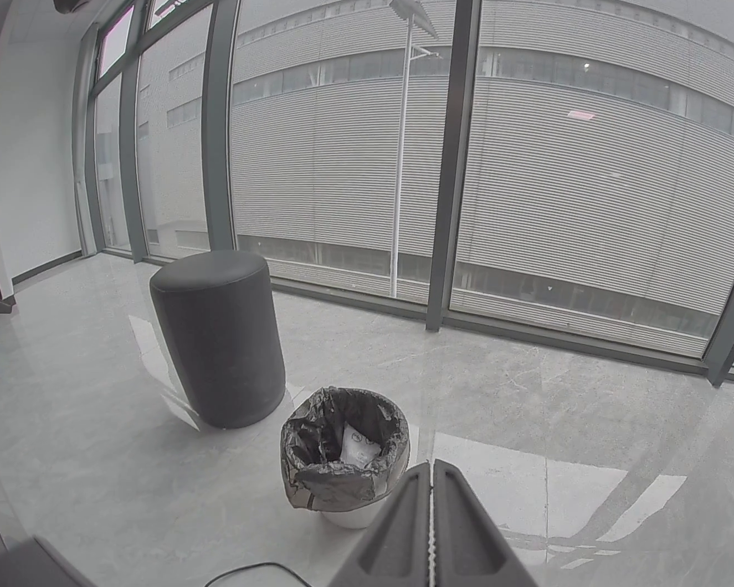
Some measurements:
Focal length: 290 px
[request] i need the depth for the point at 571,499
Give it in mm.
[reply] 470
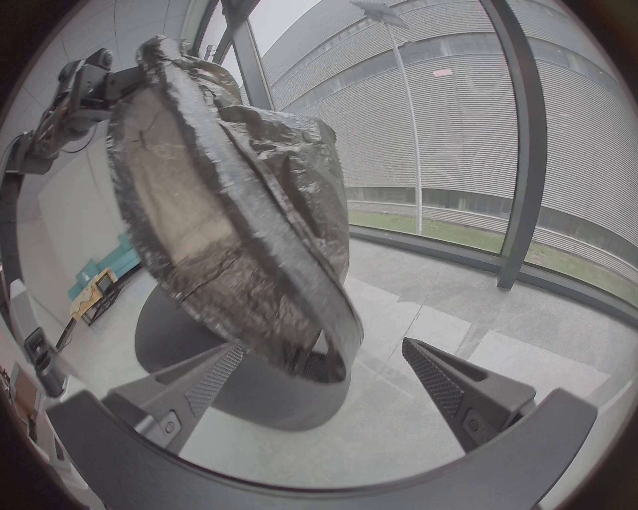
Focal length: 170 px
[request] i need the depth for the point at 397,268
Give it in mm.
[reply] 728
